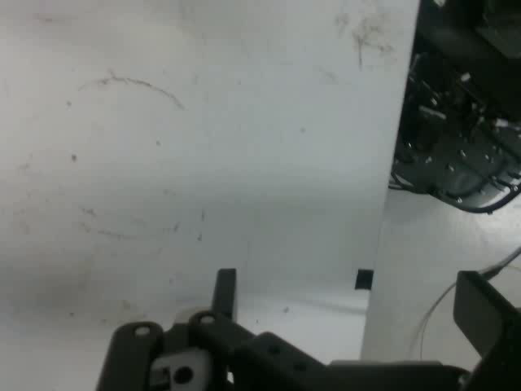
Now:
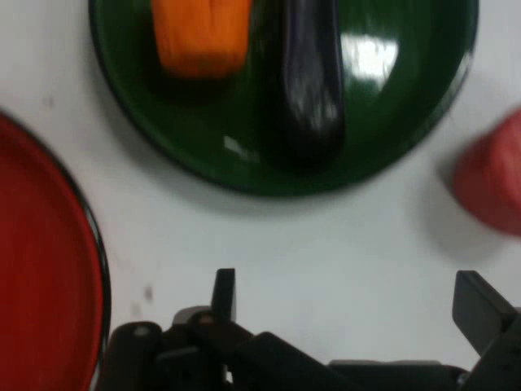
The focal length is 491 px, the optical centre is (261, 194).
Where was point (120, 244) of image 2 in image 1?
out of view
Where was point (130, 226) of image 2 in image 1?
out of view
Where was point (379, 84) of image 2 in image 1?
out of view
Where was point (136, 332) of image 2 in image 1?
on the gripper
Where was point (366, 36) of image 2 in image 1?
out of view
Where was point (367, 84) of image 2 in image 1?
out of view
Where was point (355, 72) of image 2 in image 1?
out of view
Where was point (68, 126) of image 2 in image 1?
out of view
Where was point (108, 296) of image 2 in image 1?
out of view
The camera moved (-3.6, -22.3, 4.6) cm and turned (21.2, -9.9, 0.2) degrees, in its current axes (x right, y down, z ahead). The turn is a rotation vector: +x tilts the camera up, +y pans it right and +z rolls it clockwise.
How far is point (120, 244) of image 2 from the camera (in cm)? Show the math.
Match in image 1: out of view, so can't triangulate
Depth by eye ≈ 30.6 cm
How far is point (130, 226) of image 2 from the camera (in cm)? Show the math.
Match in image 1: out of view, so can't triangulate
Depth by eye ≈ 30.7 cm
